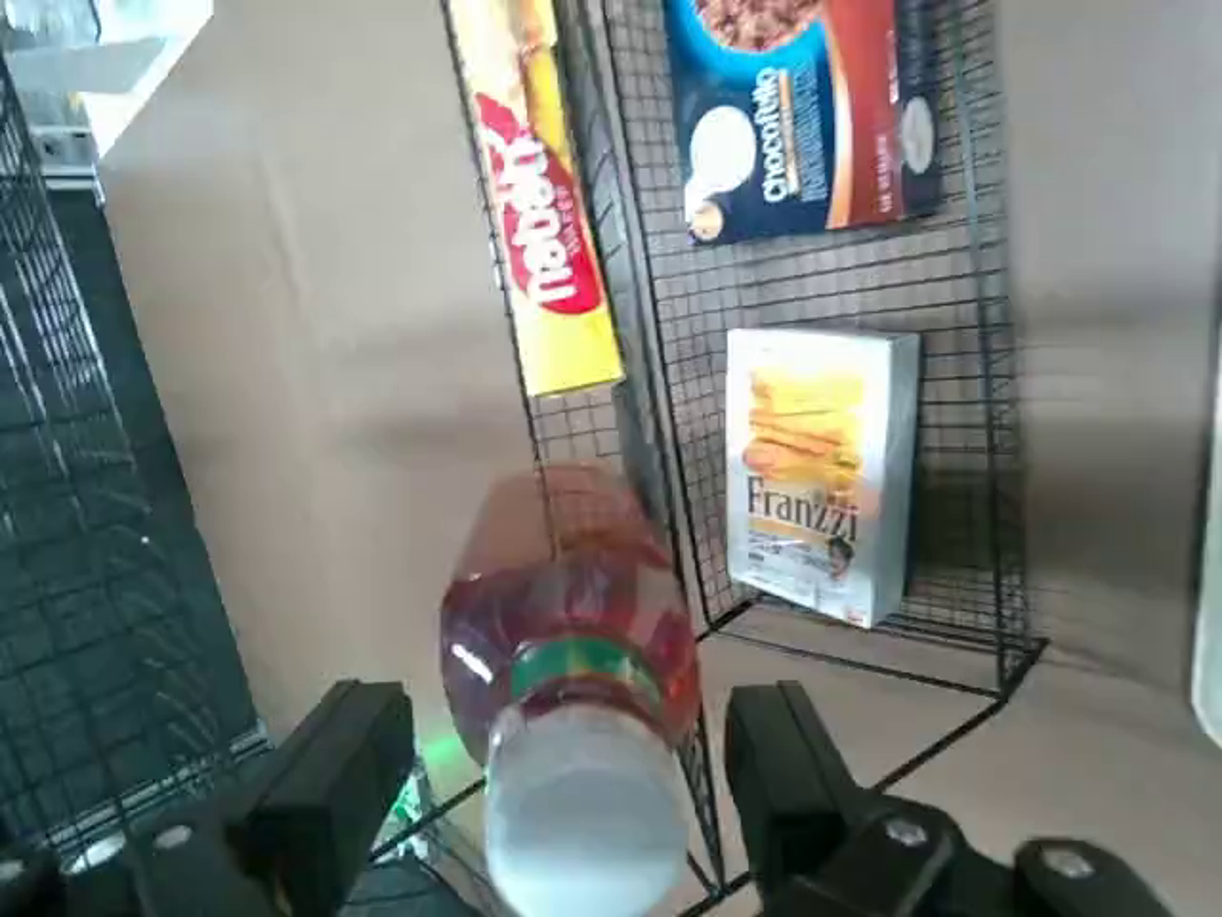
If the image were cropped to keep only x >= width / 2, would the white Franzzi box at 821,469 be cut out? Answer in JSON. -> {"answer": "no"}
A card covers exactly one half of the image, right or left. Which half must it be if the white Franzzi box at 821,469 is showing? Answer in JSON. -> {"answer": "left"}
